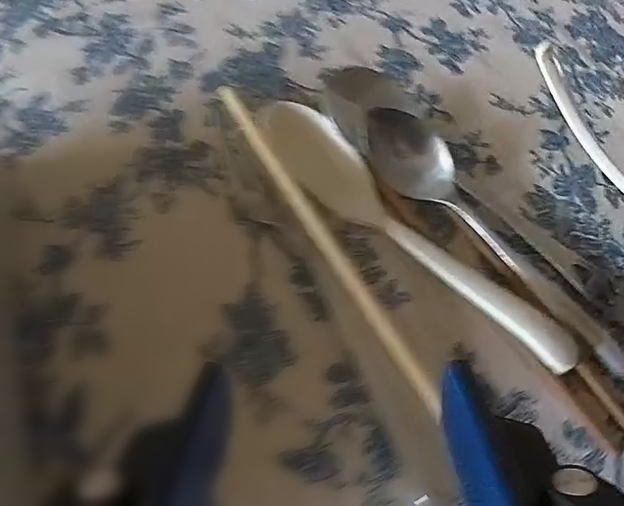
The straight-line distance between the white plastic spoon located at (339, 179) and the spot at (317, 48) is four inches.
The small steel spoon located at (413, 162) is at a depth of nine inches.
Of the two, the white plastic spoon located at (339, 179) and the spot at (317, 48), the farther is the spot at (317, 48).
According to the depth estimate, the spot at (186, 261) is eight inches from the camera.
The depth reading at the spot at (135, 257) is eight inches.
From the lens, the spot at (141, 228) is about nine inches away.
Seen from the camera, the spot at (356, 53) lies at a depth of eleven inches.
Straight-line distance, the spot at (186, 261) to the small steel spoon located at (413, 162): four inches.
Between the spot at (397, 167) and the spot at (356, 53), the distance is four inches.
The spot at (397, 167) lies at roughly nine inches from the camera.
